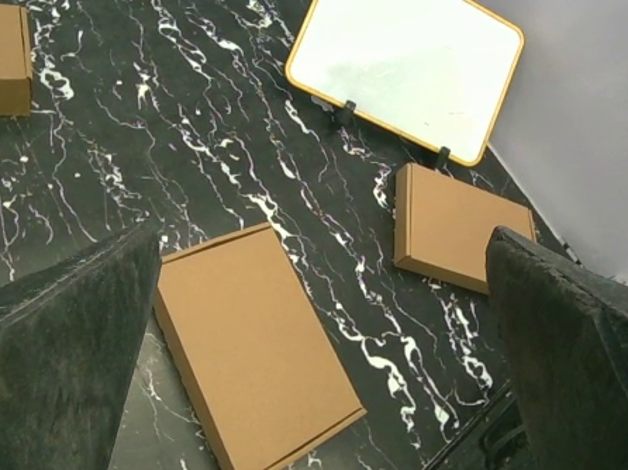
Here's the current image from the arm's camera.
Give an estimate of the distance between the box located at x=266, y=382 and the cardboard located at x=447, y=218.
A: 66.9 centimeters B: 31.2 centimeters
B

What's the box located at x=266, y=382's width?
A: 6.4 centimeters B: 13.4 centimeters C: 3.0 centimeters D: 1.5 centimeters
B

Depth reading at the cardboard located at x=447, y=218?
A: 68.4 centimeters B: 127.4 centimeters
A

